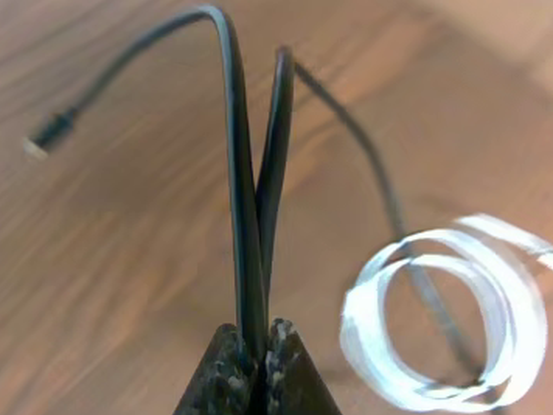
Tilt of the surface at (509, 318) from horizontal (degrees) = 0
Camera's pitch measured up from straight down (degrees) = 22
